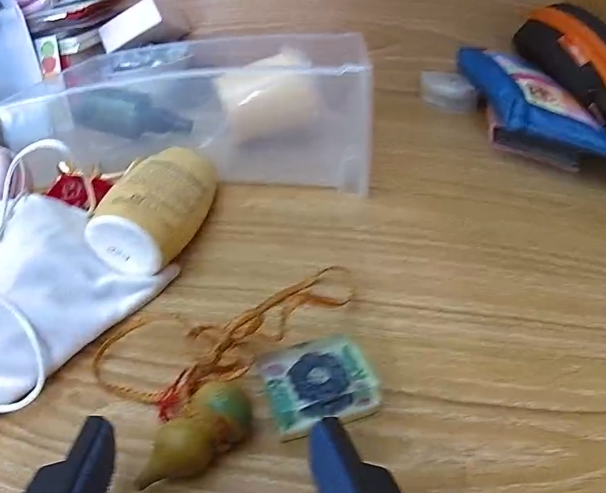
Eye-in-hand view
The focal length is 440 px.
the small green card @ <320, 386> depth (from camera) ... 0.128 m.
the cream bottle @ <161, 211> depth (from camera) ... 0.188 m.
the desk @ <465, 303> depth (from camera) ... 0.181 m.
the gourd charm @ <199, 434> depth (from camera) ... 0.110 m.
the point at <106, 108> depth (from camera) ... 0.242 m.
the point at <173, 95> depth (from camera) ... 0.235 m.
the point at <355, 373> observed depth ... 0.132 m.
